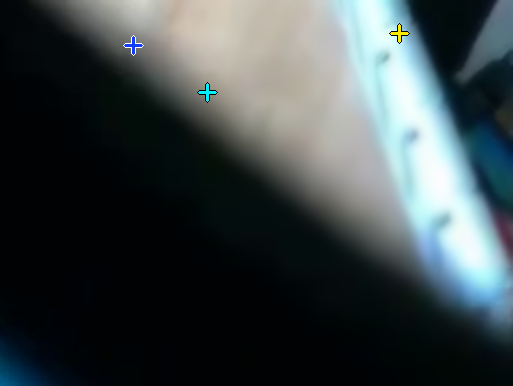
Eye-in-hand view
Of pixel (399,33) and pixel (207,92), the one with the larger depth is pixel (207,92).
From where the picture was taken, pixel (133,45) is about 7.5 in away.
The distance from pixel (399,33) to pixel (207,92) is 2.7 in.
